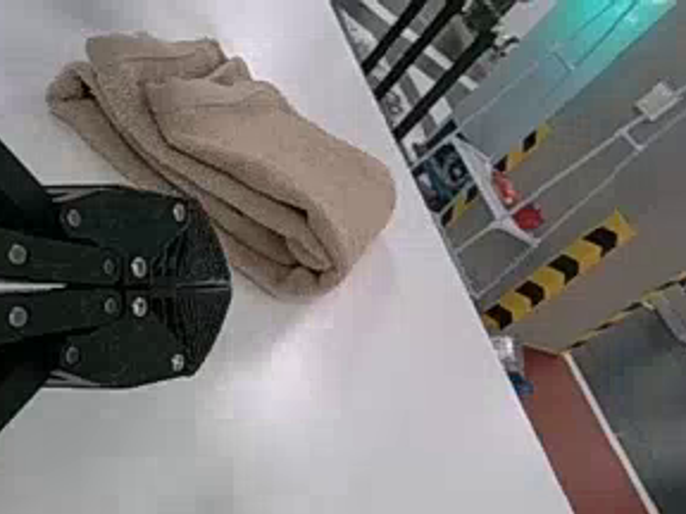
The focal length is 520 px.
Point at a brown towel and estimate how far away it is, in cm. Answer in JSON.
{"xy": [196, 129], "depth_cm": 32.6}
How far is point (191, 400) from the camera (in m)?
0.26
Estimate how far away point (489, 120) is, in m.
2.65
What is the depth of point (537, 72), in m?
2.49
